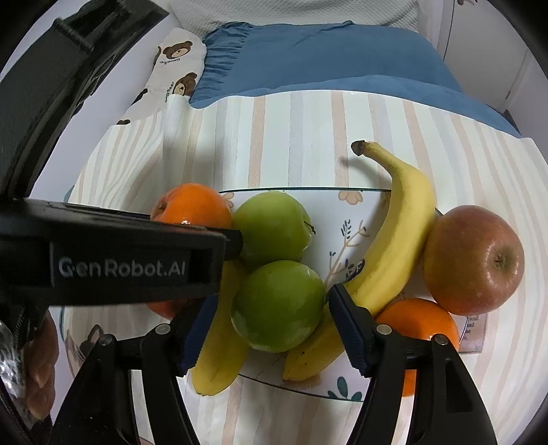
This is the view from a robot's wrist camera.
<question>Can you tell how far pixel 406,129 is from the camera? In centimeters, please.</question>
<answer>15.3</answer>
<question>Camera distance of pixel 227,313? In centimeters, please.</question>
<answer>13.8</answer>
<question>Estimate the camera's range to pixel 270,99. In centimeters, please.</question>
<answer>19.0</answer>
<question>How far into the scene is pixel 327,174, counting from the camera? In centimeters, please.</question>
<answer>17.0</answer>
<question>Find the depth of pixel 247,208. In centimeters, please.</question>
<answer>13.9</answer>
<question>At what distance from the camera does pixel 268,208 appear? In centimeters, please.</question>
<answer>13.5</answer>
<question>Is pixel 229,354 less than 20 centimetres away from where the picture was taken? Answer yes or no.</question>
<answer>yes</answer>
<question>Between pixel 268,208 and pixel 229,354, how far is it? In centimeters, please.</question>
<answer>10.6</answer>
